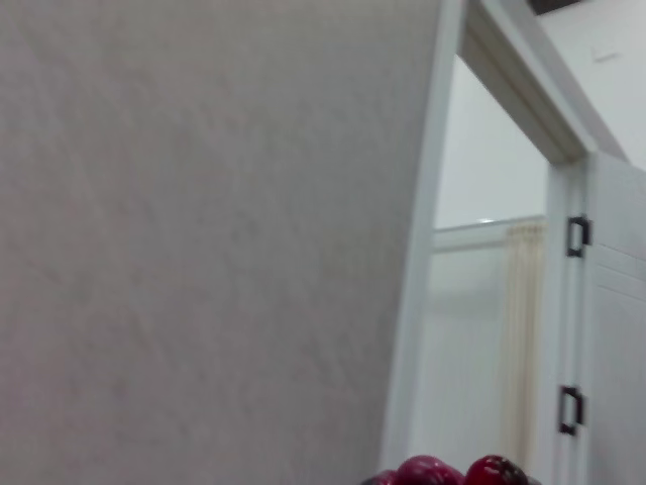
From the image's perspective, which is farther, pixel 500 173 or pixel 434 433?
pixel 500 173

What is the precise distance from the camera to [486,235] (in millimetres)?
2401

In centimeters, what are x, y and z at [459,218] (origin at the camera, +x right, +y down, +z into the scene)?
(57.6, -10.7, 247.1)

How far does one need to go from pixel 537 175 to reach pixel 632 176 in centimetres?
58.1

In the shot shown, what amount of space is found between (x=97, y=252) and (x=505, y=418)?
1.66 meters

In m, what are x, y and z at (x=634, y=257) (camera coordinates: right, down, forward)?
(0.848, 0.031, 1.656)

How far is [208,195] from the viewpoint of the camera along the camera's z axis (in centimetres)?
71.8

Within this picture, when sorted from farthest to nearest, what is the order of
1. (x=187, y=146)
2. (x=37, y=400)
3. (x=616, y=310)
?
(x=616, y=310) > (x=187, y=146) > (x=37, y=400)

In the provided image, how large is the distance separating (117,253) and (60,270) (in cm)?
6.2

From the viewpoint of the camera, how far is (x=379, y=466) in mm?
882

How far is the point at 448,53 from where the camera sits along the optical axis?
1146 millimetres

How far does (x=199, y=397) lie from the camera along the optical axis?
0.67 metres

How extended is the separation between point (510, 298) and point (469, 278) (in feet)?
0.97

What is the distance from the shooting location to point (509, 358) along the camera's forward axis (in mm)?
2016

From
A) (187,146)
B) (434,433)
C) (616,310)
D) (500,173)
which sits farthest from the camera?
(500,173)

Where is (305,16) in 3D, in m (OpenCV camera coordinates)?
(-0.016, -0.330, 0.892)

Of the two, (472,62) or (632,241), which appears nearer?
(472,62)

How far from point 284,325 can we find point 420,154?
46.0 cm

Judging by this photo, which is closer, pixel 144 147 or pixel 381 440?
pixel 144 147

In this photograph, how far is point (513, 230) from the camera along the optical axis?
87.00 inches

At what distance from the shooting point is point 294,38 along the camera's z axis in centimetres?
86.8

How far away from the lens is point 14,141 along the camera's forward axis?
0.56m

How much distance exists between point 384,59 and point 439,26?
0.18m
